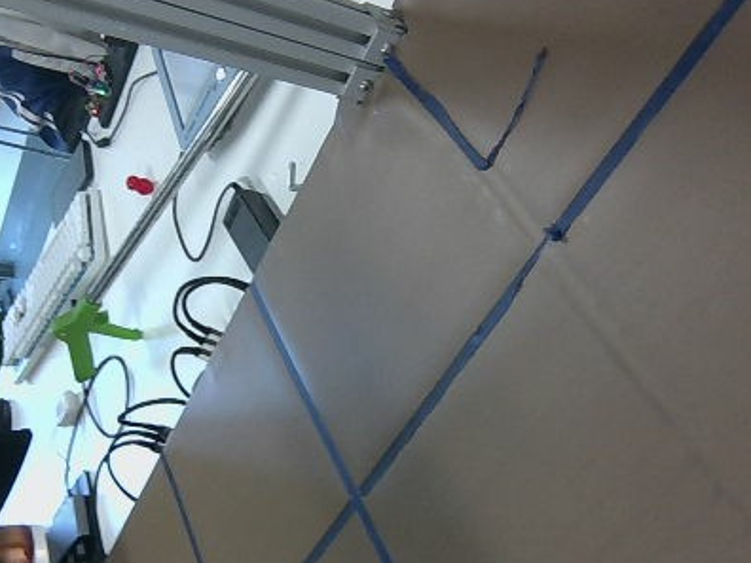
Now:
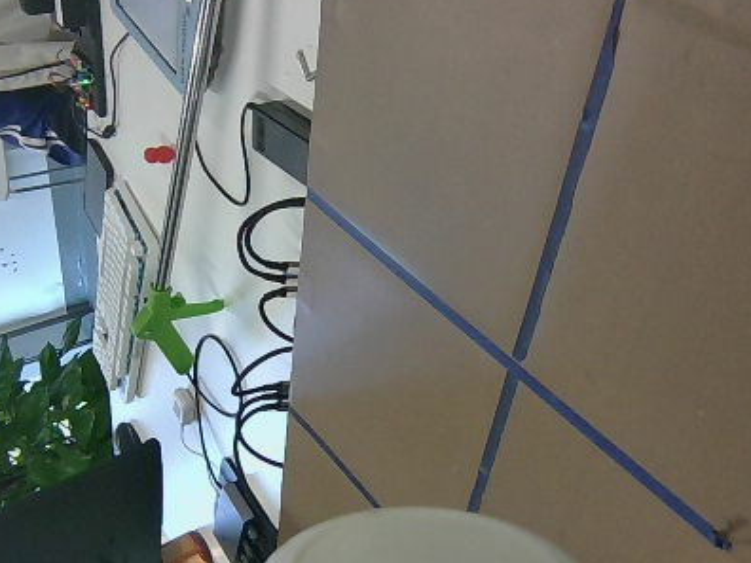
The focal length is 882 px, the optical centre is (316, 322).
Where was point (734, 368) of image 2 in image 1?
out of view
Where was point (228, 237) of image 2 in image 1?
[170, 283]
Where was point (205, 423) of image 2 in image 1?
[80, 433]
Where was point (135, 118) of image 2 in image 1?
[132, 144]
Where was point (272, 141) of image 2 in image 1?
[240, 223]
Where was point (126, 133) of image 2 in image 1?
[118, 152]
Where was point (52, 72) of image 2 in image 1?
[73, 67]
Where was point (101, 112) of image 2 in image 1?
[104, 123]
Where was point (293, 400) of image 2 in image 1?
[167, 447]
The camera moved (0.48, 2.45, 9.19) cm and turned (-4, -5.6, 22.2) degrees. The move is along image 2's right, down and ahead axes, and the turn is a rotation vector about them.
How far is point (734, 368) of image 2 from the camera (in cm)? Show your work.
Same point in image 1: out of view, so can't triangulate
Estimated depth: about 42.4 cm
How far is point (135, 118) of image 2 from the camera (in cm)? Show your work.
Same point in image 1: (132, 144)
Lens distortion: small
Corrected for the turn = (132, 144) rotated by (4, 5.6, -22.2) degrees = (152, 151)
Shift in y = 151 - 118 = 33 px
Pixels from centre = 151 - 322 = -171 px
Depth = (focal length * move down - pixels from centre * move ahead) / shift = (882 * 2.45 - (-171) * 9.19) / 33 = (2160.9 - (-1571.49)) / 33 = 3732.39 / 33 = 113.1 cm
